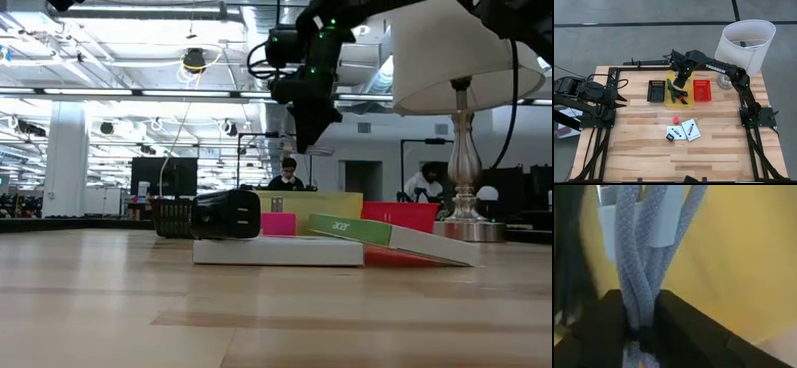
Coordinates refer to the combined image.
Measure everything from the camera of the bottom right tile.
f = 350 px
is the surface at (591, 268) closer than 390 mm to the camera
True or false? true
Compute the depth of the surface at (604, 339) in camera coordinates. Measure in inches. about 2.8 in
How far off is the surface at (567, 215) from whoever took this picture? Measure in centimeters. about 21.6 cm
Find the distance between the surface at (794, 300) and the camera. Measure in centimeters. about 24.6 cm
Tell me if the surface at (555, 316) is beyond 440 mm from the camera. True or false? false
